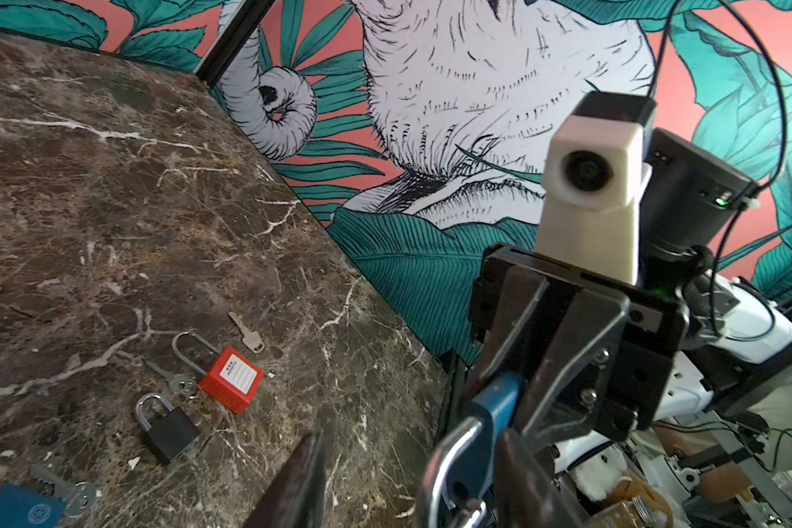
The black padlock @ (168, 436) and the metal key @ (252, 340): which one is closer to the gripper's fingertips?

the black padlock

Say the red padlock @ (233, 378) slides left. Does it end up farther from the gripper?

yep

